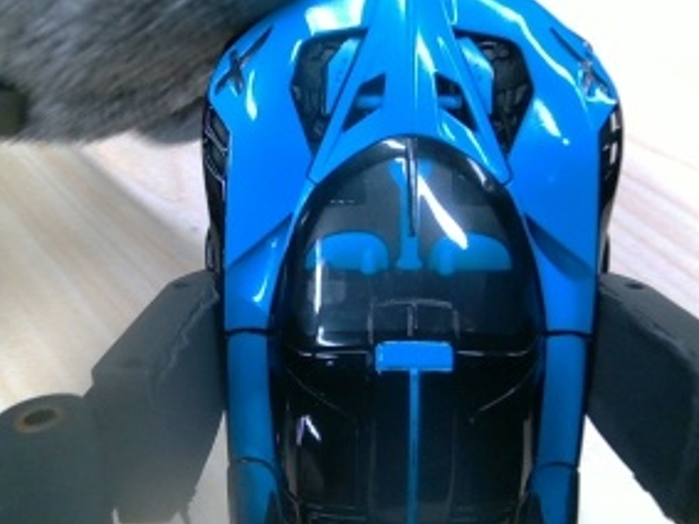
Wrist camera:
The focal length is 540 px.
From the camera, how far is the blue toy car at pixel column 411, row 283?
7.5cm
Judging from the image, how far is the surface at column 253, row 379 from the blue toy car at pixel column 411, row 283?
2.8cm
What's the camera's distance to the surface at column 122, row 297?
18.6cm
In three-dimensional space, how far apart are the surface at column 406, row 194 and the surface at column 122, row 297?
14.3cm
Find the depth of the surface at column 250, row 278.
7.9cm
